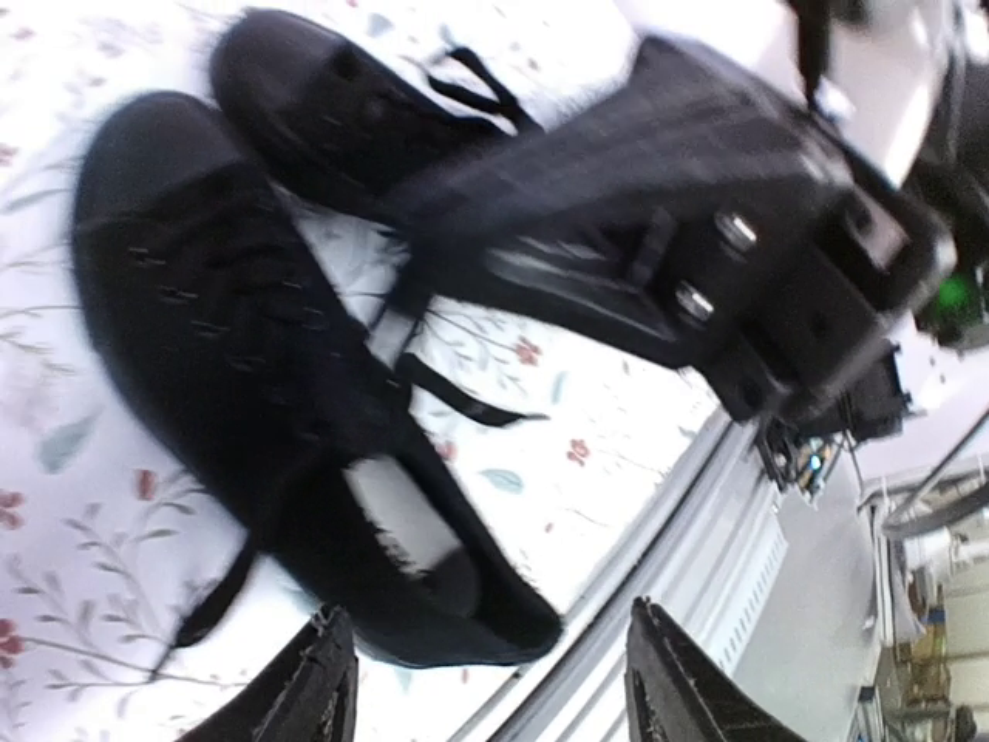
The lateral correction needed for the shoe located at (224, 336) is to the left.
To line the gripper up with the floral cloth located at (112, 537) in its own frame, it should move 5.1 inches left and 1.1 inches down.
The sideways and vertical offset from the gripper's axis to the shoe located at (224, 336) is 3.2 inches left and 1.2 inches up.
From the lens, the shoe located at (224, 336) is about 5.8 inches away.
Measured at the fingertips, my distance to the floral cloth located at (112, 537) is 5.5 inches.
